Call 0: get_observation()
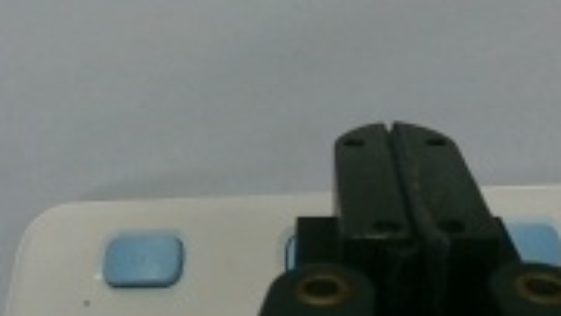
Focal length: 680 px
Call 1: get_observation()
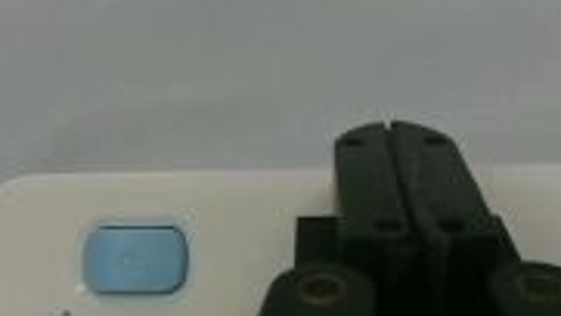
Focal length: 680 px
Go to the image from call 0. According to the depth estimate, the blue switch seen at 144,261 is 15.8 cm from the camera.
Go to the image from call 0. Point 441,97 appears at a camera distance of 19.8 cm.
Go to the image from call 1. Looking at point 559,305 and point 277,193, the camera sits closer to point 559,305.
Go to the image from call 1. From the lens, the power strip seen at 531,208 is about 11.3 cm away.
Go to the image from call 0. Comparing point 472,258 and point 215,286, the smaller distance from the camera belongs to point 472,258.
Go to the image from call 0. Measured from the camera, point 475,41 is 20.4 cm away.
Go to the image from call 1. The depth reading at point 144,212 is 12.3 cm.
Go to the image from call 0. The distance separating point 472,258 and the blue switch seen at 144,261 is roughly 9.8 cm.
